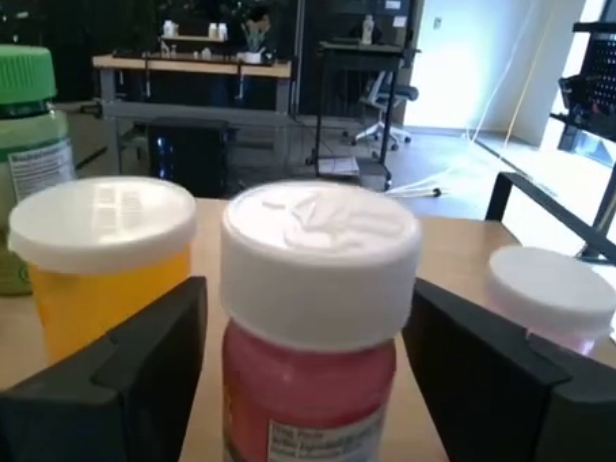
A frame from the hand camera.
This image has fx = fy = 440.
Figure out if the end effector must move up or down in its own image frame to point at the pink bottle at (319, 238).
A: up
B: down
A

what depth is the pink bottle at (319, 238) at
A: 11 centimetres
B: 3 centimetres
C: 7 centimetres
D: 5 centimetres
C

